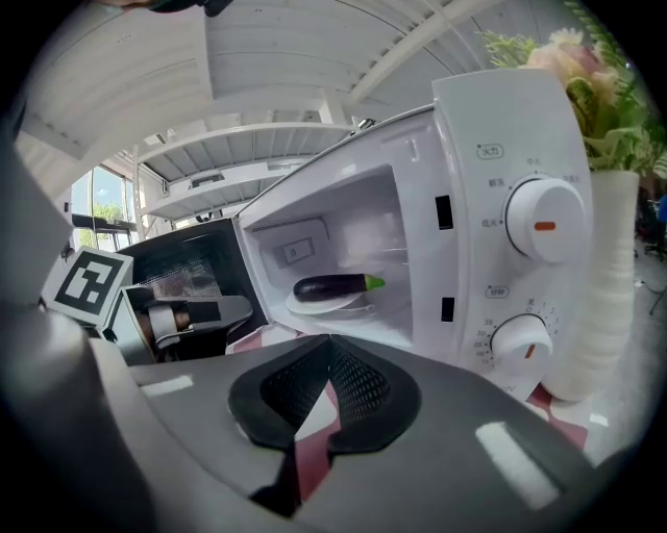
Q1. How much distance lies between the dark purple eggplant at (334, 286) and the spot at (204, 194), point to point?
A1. That's roughly 1265 millimeters.

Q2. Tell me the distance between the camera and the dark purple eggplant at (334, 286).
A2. Depth: 252 millimeters.

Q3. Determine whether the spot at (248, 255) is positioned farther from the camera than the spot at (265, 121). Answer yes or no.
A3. no

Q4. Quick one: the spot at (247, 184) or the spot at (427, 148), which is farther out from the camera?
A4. The spot at (247, 184), I'd say.

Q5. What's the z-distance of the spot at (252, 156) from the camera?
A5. Roughly 1353 millimeters.

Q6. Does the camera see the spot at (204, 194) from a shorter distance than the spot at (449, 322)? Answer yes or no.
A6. no

